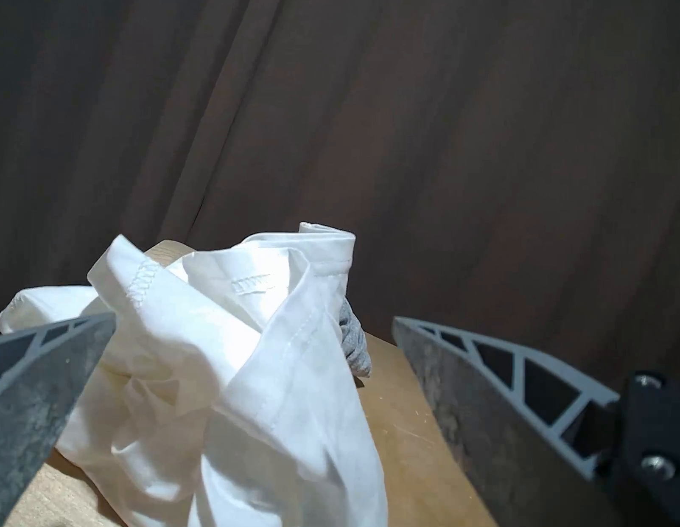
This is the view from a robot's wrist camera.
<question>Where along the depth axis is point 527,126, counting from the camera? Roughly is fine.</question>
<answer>0.97 meters</answer>
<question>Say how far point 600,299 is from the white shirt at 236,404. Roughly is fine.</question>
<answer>1.11 meters</answer>
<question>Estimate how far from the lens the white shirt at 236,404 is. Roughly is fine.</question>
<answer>0.14 meters</answer>
